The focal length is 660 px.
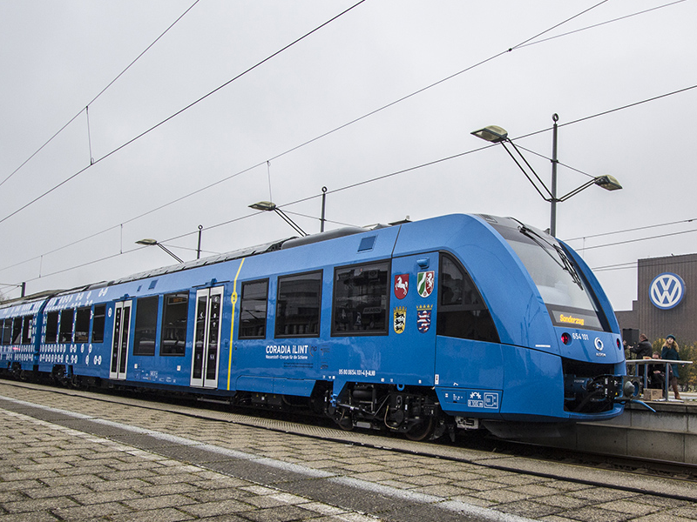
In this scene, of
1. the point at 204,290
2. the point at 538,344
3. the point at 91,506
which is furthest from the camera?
the point at 204,290

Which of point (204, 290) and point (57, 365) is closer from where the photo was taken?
point (204, 290)

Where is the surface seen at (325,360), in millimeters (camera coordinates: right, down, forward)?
(-336, 1475, 9683)

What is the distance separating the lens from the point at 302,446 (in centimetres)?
720

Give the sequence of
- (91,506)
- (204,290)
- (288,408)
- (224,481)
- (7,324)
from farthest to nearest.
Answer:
(7,324) → (204,290) → (288,408) → (224,481) → (91,506)

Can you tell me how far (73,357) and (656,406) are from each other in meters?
16.5

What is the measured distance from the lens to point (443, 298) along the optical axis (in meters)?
8.01

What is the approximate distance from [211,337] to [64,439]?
584 cm

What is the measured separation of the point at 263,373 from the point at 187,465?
556 cm

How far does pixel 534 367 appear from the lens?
6.97m

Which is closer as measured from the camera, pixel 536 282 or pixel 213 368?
pixel 536 282

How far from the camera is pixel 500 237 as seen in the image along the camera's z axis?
25.3 feet

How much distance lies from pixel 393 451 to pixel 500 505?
9.43ft

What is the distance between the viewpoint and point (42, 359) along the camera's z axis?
22330mm

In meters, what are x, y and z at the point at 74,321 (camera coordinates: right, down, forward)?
(-8.20, 1.82, 19.99)

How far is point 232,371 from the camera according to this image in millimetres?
12097

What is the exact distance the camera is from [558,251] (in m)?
8.67

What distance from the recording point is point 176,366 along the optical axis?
1411 centimetres

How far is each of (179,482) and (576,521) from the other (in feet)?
9.25

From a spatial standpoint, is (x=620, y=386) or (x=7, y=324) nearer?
(x=620, y=386)

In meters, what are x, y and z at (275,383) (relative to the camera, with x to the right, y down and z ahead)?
(-1.19, 2.02, 10.83)

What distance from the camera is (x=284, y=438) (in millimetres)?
7984

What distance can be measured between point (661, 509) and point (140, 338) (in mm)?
13500
